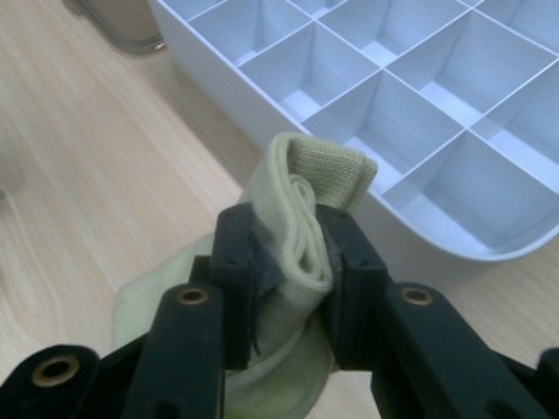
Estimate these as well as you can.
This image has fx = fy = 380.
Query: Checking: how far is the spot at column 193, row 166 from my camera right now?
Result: about 27.5 cm
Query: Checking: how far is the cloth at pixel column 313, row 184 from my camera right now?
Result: about 10.5 cm
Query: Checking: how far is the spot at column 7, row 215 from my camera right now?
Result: about 26.1 cm
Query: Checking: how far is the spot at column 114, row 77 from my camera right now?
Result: about 31.9 cm
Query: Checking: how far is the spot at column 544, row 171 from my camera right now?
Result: about 26.1 cm
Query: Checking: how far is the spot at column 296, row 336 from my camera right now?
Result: about 8.7 cm
